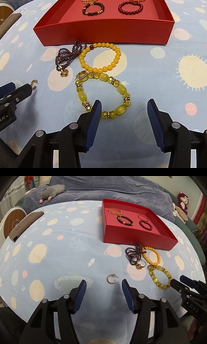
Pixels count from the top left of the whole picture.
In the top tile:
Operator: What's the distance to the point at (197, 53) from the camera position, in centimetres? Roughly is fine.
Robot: Approximately 15 centimetres.
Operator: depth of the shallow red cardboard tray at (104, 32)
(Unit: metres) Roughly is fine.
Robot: Approximately 0.17 metres.
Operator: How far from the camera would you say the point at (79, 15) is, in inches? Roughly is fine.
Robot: Approximately 10 inches.
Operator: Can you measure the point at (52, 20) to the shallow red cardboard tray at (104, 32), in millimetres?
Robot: Approximately 146 millimetres.
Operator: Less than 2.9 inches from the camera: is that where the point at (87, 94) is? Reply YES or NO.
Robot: NO.
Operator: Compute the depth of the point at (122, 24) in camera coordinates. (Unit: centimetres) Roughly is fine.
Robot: Approximately 15 centimetres.
